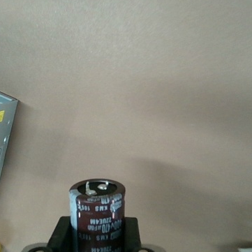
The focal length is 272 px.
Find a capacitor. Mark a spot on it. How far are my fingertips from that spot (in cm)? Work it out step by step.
Where the fingertips would meet: at (97, 242), depth ≈ 16.4 cm
Capacitor: at (97, 228), depth ≈ 13.7 cm
Forward = object depth - fingertip depth = 13.7 - 16.4 = -2.7 cm
Right of the fingertips ≈ 0.2 cm
Down from the fingertips ≈ -1.7 cm
Total distance = √(forward² + right² + down²) = √((-2.7)² + 0.2² + (-1.7)²) = 3.2 cm
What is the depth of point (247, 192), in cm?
21.7
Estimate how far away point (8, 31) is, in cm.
22.8
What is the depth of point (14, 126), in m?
0.251
